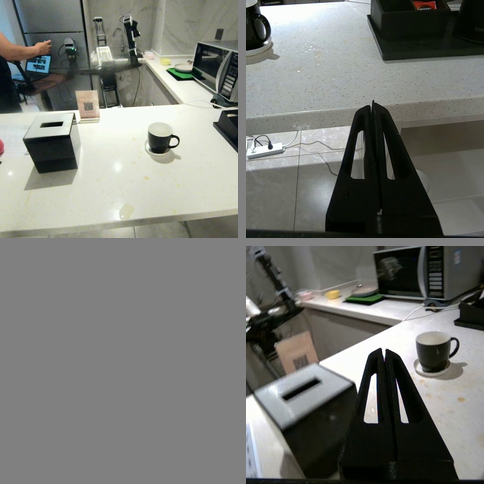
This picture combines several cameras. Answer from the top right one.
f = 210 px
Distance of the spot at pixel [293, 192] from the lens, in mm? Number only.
1153
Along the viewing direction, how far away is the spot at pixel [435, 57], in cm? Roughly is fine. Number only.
44
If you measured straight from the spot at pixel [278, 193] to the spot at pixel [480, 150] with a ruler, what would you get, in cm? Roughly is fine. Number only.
101
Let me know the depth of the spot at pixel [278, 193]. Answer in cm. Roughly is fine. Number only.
115
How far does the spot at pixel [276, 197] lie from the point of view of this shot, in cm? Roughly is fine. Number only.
113
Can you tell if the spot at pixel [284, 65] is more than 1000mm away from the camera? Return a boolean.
False
